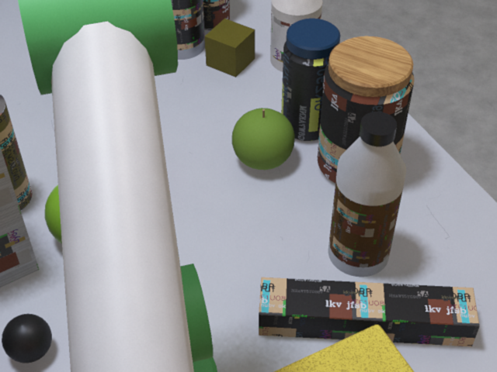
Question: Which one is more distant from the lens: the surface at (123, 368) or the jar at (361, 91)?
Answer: the jar at (361, 91)

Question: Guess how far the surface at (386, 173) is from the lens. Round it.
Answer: 26 inches

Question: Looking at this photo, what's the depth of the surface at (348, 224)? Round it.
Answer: 28 inches

